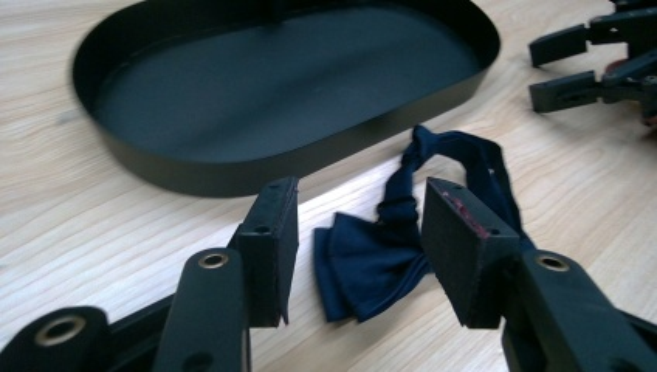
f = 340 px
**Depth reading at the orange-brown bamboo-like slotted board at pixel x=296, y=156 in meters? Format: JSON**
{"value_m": null}

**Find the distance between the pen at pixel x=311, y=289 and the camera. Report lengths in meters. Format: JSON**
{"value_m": null}

